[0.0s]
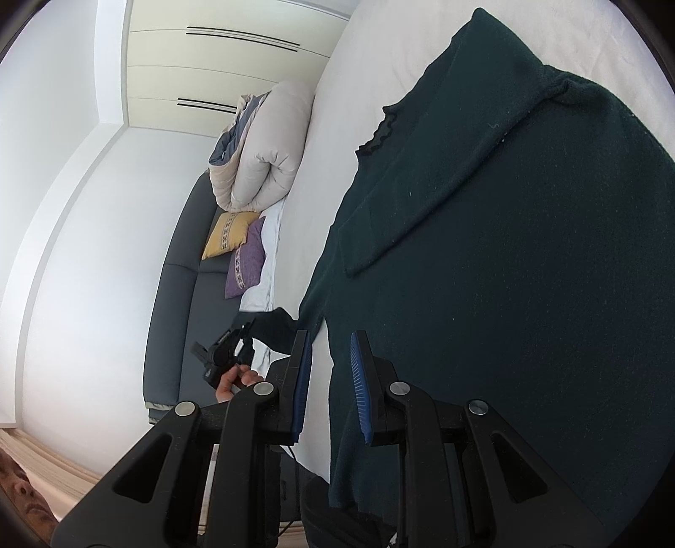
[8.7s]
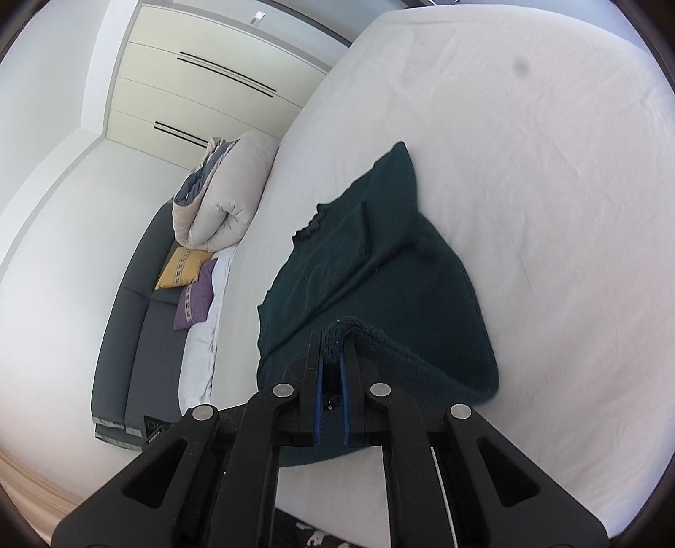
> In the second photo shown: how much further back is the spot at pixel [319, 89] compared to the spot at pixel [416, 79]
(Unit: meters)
0.84 meters.
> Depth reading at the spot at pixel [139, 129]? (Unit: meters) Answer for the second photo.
2.10 meters.
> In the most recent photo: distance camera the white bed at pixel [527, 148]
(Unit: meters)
0.20 meters.
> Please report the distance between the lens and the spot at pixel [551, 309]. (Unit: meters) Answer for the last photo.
0.15 meters.
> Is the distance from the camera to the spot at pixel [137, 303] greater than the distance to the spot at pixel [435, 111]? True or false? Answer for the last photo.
True.
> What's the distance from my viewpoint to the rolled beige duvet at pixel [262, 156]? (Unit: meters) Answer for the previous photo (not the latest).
1.16 meters.
